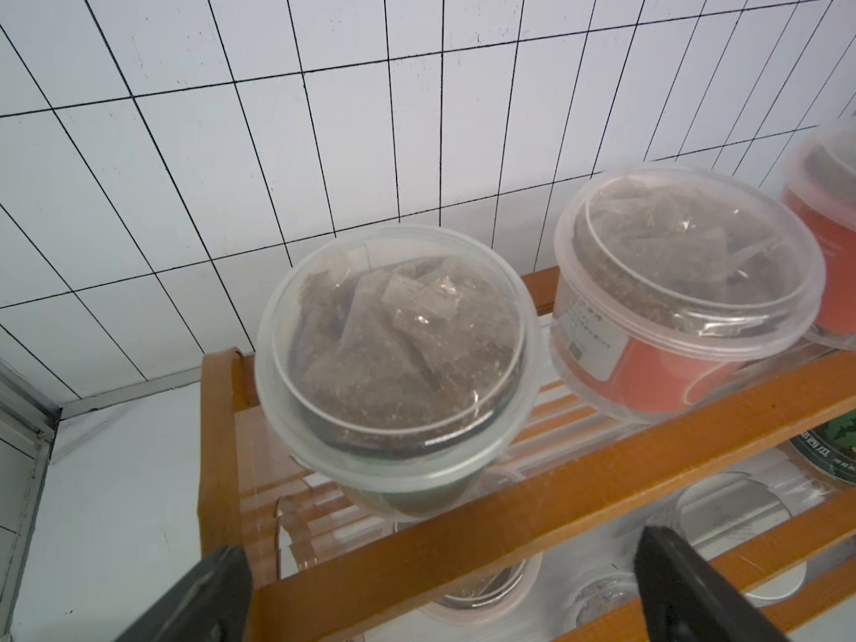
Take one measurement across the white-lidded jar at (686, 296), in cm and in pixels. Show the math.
Physical span: about 8.2 cm
Edge pixels: (681, 411), (693, 169)
Span in the image = sqrt((693 - 681)^2 + (411 - 169)^2) = 242 px
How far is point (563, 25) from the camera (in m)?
0.396
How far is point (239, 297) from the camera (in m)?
0.488
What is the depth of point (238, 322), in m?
0.510
